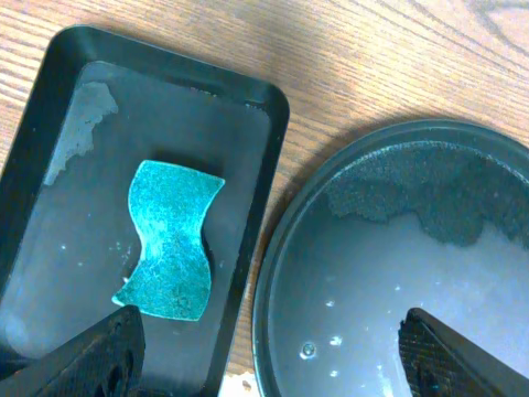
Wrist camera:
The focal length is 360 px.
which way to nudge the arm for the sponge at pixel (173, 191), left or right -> Left
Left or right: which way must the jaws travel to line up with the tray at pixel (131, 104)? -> Left
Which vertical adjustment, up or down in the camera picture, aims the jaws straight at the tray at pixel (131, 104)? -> Up
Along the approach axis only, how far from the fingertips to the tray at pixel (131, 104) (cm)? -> 24.1 centimeters
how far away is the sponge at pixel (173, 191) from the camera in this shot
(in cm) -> 27.6 centimeters
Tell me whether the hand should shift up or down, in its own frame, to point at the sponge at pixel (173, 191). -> Down
